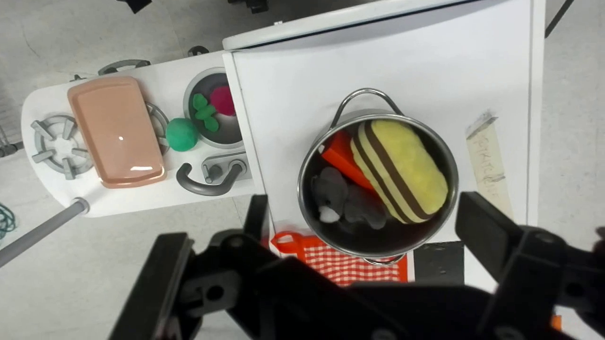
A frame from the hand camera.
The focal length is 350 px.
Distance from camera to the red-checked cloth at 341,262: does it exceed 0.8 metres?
no
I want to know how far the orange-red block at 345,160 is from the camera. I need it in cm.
28.8 centimetres
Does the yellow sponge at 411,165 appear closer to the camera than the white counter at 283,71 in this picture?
yes
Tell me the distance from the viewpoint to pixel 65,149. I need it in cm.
73.1 centimetres
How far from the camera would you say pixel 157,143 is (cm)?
70.2 centimetres
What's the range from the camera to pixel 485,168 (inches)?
12.3 inches
